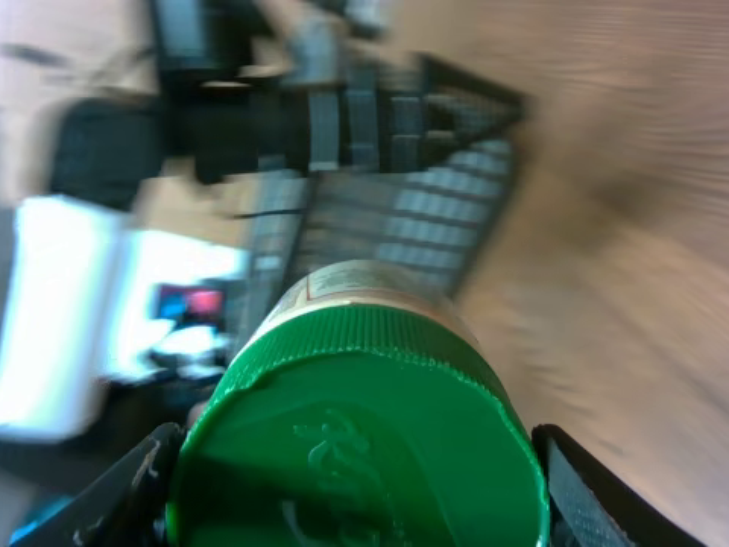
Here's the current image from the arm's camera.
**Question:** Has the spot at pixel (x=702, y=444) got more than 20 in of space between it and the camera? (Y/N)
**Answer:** N

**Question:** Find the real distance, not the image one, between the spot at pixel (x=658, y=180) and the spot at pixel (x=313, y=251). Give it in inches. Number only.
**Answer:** 13.6

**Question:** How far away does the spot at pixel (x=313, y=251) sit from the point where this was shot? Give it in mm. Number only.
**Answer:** 554

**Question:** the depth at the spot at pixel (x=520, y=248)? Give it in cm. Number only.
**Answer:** 58.9

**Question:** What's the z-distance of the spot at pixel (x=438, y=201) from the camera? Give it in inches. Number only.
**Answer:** 22.3

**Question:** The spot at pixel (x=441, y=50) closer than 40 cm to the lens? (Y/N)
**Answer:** N

